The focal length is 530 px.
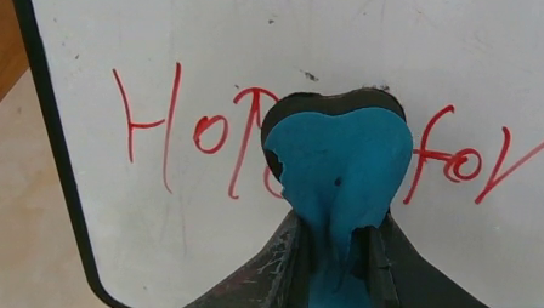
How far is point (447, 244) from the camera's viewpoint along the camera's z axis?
0.585 ft

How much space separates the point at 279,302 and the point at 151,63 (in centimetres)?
10.4

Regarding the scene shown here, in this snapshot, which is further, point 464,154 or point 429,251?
point 429,251

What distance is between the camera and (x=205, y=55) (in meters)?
0.165

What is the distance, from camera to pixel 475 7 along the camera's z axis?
13.6cm

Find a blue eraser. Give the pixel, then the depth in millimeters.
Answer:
(338, 166), 121 millimeters

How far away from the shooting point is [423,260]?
0.329 feet

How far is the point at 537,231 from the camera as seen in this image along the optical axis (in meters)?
0.166

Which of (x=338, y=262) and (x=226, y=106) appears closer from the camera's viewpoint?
(x=338, y=262)

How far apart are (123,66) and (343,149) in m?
0.088

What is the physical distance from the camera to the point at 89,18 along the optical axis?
0.170 meters

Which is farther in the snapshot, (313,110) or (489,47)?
(489,47)

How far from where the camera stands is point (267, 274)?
0.099 metres

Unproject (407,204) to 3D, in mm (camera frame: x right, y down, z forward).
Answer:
(46, 17, 174)

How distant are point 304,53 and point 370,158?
0.050 metres

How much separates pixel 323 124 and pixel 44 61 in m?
0.107

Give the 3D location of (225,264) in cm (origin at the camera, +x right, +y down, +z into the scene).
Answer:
(-1.7, 4.3, 21.1)

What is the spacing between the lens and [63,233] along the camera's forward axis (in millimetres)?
284
